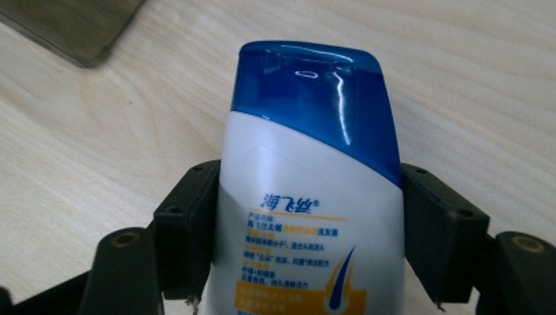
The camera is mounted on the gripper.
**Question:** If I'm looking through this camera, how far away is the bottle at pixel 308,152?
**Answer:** That's 77 millimetres.

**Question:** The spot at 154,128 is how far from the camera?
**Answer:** Around 132 millimetres.

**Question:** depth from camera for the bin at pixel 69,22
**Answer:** Its depth is about 112 millimetres.

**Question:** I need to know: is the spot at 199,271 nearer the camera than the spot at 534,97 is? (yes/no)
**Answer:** yes

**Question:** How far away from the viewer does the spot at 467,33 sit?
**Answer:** I'd estimate 130 millimetres.

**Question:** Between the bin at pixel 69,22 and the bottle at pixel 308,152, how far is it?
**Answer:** Best guess: 106 millimetres.

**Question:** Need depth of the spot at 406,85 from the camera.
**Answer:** Its depth is about 128 millimetres.

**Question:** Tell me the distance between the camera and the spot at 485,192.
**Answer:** Approximately 121 millimetres.

